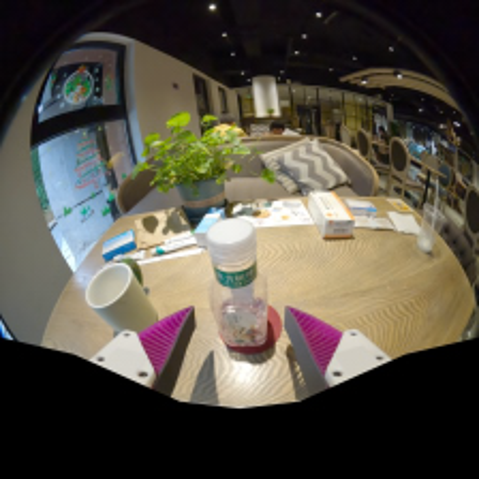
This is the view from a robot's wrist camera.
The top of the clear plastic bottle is 6.6 inches above the table.
